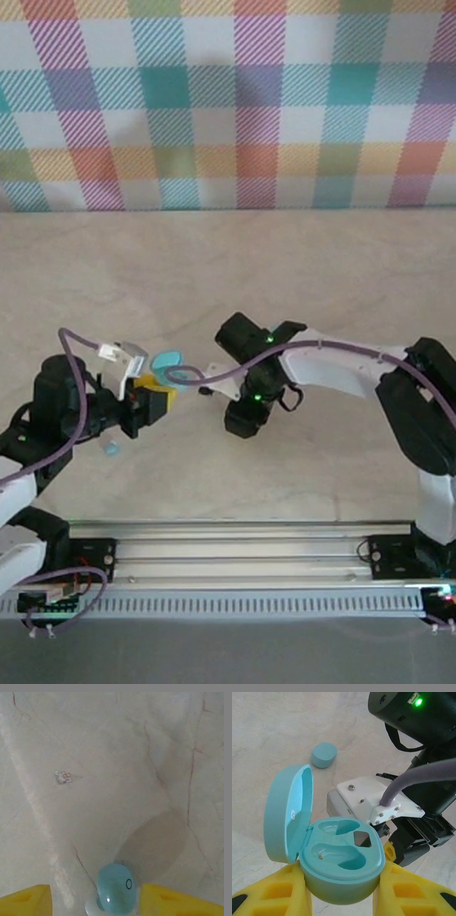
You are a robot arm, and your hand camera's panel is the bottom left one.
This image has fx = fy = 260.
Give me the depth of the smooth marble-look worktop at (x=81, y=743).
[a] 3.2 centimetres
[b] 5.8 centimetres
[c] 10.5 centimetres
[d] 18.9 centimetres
[c] 10.5 centimetres
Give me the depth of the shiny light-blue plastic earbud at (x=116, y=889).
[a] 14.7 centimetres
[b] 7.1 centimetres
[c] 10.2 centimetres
[c] 10.2 centimetres
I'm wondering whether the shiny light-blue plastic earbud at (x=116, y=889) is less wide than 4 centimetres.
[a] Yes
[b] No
[a] Yes
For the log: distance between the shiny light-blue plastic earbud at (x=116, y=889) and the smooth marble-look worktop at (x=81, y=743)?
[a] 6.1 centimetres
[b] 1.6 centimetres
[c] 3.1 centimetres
[a] 6.1 centimetres
